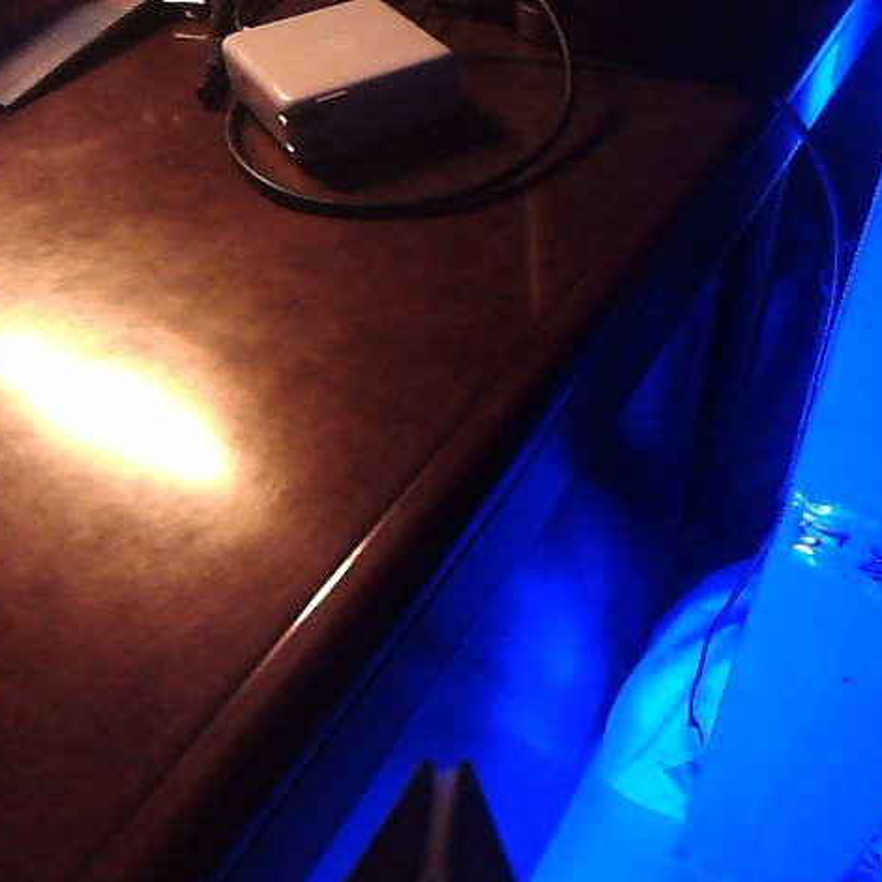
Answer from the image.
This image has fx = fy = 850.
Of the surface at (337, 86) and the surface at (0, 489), the surface at (0, 489) is lower.
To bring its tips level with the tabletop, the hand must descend 8.0 cm.
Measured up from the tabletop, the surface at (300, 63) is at 3.0 cm.
